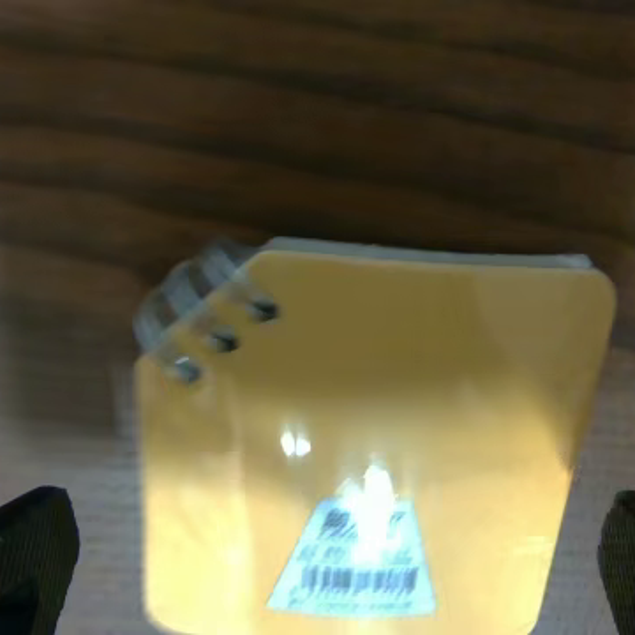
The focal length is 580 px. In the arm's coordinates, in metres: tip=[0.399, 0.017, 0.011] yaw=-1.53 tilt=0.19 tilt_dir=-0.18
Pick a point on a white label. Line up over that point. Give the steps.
White label: at (355, 572)
Where the gripper would land: (327, 504)
Gap right in the picture: about 0.005 m
Gap up in the picture: about -0.014 m
Picture right, in the arm's axes = (cos(yaw), sin(yaw)) = (cos(-1.53), sin(-1.53)) = (0.041, -0.999)
Picture up, in the arm's axes = (-sin(yaw), cos(yaw)) = (0.999, 0.041)
Move = gap right * picture right + gap up * picture up = 0.005 * (0.041, -0.999) + (-0.014) * (0.999, 0.041) = (-0.014, -0.006) m
Goal = tip + move = (0.399, 0.017) + (-0.014, -0.006) = (0.385, 0.011) m
Length of the move = sqrt((-0.014)^2 + (-0.006)^2) = 0.015 m
Lined up before the move (within 0.02 m)? 0.015 < 0.02, so yes
